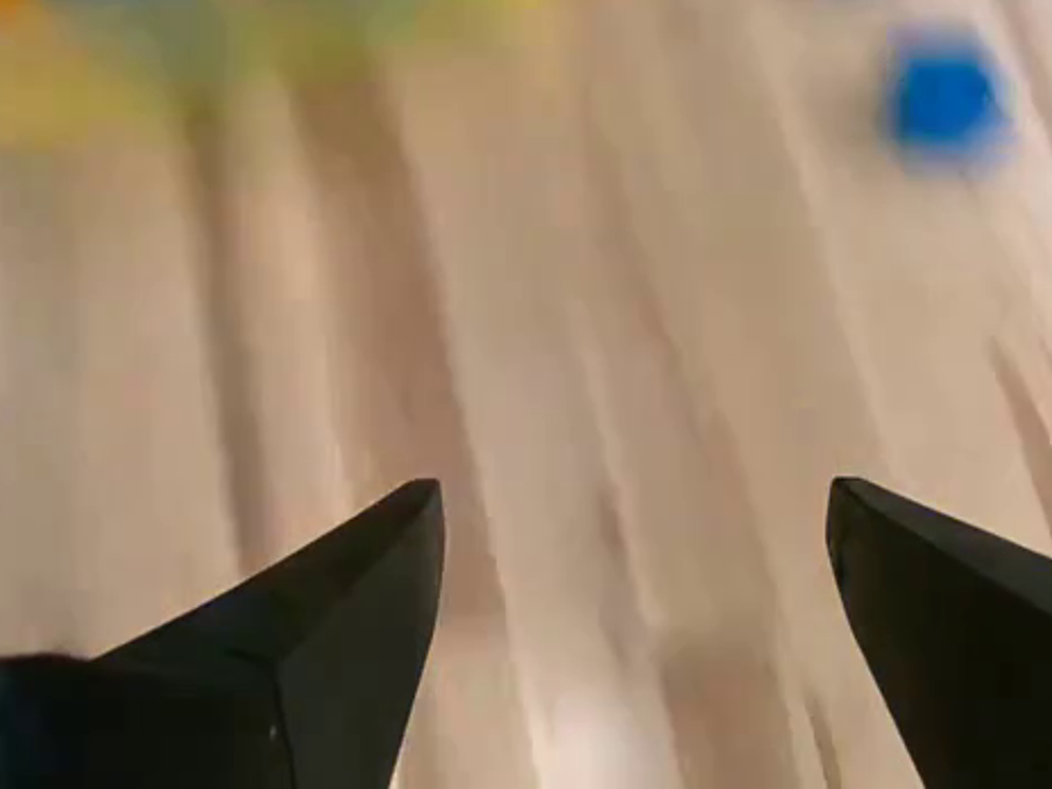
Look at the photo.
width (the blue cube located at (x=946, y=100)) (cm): 4
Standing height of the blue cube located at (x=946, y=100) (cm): 2
